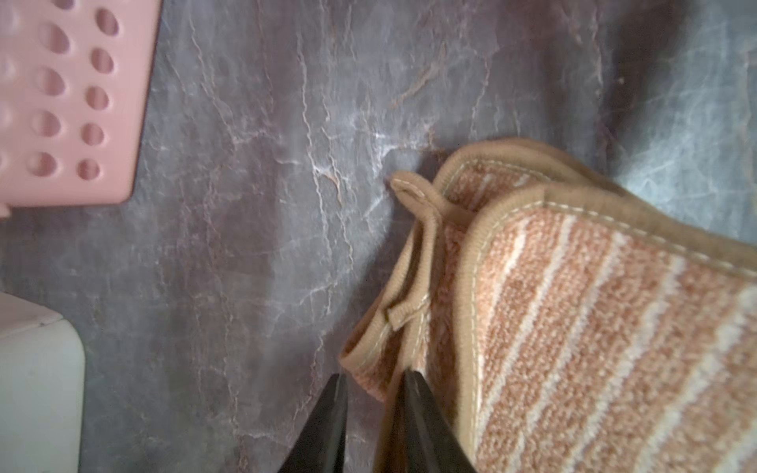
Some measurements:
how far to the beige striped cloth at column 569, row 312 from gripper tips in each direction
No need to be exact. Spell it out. six centimetres to the right, three centimetres up, one centimetre forward
